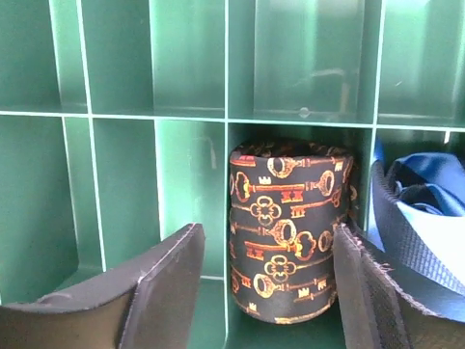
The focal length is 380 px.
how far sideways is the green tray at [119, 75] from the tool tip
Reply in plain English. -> My estimate is 0.072 m left.
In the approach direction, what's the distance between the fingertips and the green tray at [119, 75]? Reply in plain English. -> The green tray at [119, 75]: 0.076 m.
